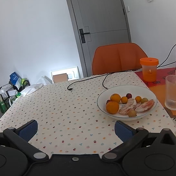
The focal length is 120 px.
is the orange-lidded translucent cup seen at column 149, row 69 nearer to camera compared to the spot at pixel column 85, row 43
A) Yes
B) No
A)
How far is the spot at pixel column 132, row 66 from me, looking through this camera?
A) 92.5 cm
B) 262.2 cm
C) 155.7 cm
A)
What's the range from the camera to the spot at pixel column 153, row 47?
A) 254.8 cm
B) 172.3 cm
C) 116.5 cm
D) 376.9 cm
C)
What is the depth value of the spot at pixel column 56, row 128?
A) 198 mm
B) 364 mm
B)
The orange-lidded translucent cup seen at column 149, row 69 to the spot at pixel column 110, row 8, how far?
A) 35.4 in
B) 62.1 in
B)
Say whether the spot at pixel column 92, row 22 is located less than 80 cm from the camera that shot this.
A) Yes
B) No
B)
